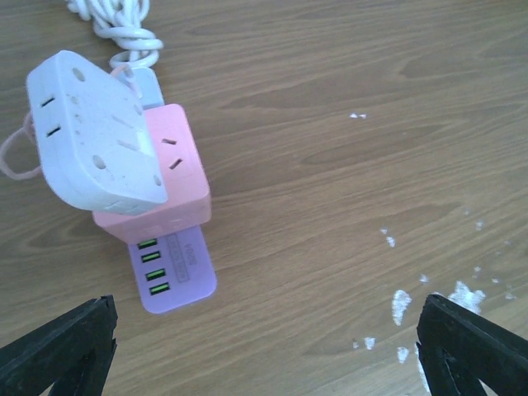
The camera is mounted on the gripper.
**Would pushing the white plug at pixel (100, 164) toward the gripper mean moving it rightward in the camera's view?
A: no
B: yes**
B: yes

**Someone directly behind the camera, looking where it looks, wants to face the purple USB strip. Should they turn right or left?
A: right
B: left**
B: left

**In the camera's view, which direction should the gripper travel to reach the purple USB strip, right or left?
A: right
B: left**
B: left

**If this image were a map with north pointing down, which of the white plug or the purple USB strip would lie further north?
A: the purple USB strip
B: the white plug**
A: the purple USB strip

